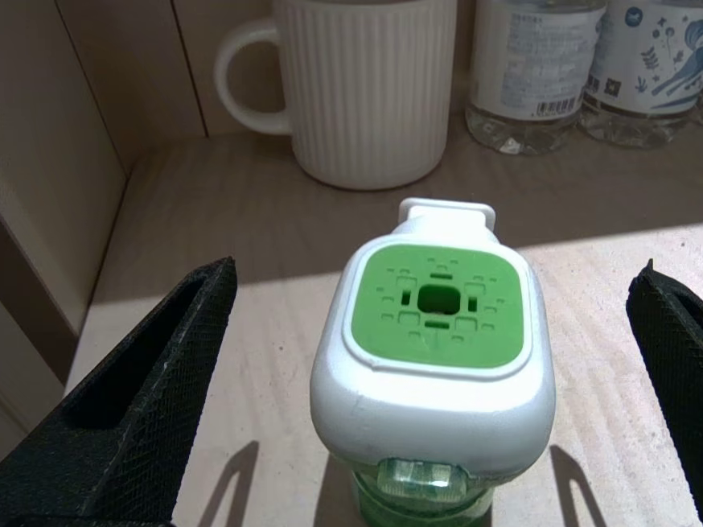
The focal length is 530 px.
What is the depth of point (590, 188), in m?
0.29
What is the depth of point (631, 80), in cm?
29.3
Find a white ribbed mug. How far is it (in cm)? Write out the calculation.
Location: (366, 89)
Edge pixels: (218, 95), (450, 95)
Apparent span = 450 − 218 = 232 px
Actual span ≈ 12.0 cm
Depth = focal length × actual span / apparent span = 530 × 12.0 / 232 = 27.4 cm
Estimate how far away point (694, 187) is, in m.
0.29
